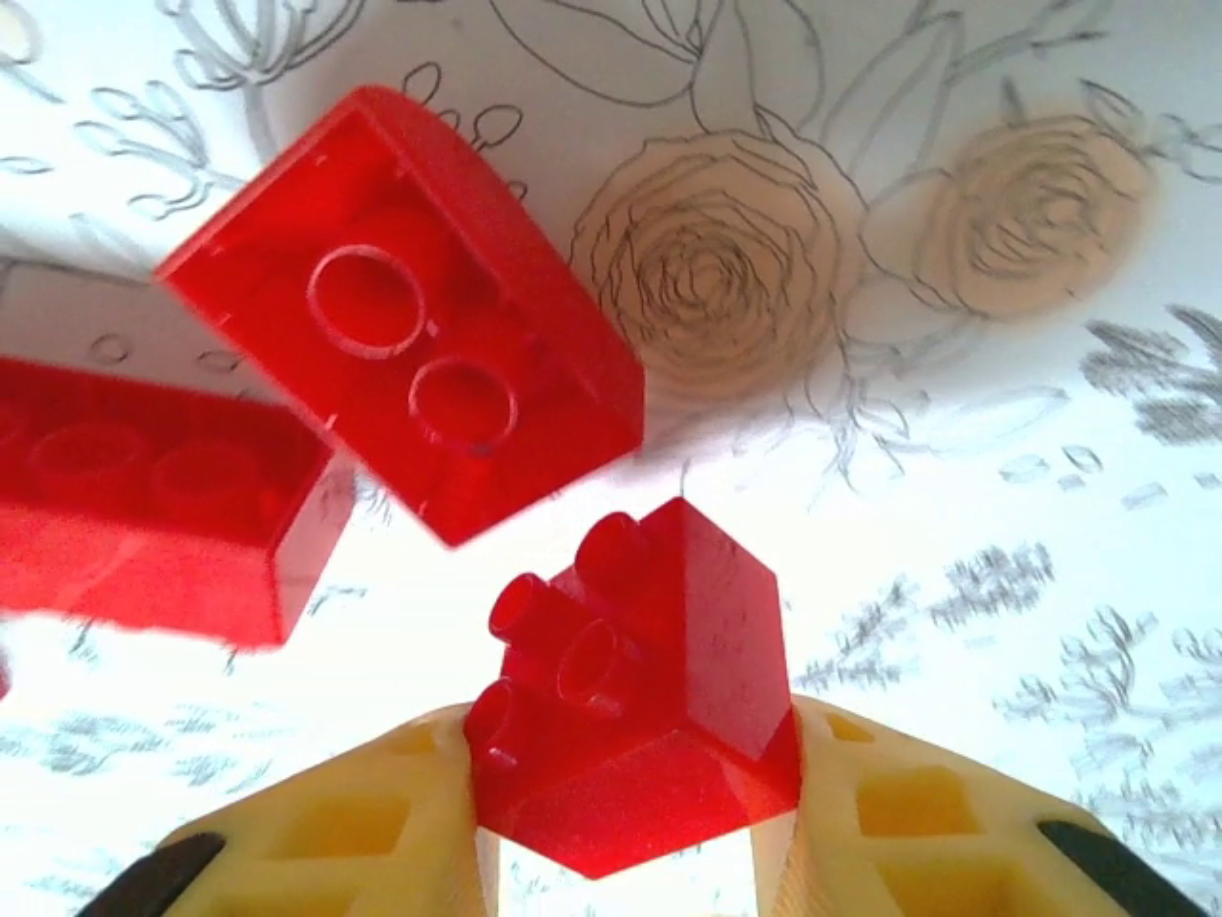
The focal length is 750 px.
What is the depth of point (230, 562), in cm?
9.2
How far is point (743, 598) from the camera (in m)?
0.087
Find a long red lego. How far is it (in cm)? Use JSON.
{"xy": [163, 507], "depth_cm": 9.3}
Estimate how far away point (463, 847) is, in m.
0.064
